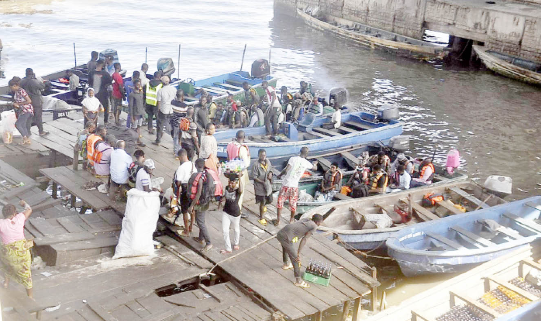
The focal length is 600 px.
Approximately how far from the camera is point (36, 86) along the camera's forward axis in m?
14.4

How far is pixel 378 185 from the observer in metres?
15.1

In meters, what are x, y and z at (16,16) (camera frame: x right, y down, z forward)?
(-18.95, -10.73, 45.11)

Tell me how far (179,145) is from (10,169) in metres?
3.85

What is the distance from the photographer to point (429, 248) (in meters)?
13.4

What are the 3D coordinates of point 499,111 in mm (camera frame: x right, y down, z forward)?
(10538, -2263, 27782)

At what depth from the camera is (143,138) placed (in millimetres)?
15551

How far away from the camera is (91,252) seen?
10471mm

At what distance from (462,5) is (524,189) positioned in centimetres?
1970

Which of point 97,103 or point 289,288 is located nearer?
point 289,288

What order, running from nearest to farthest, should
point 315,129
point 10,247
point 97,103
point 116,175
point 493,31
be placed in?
point 10,247 → point 116,175 → point 97,103 → point 315,129 → point 493,31

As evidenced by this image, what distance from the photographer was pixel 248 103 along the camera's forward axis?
1973 centimetres

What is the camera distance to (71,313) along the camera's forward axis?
8.75 m

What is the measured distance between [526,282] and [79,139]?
9.83 metres

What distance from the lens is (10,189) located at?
12881 millimetres

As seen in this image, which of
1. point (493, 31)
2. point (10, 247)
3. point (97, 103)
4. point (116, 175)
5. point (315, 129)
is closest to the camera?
point (10, 247)

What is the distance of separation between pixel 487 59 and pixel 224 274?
28.1 m

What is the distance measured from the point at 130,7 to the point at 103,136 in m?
43.1

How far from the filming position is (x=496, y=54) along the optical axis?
34.6 meters

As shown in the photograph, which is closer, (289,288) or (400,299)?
(289,288)

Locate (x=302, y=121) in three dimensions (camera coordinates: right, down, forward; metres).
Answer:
(0.99, -1.22, 19.04)

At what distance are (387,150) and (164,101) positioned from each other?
287 inches

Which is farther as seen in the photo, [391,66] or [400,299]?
[391,66]
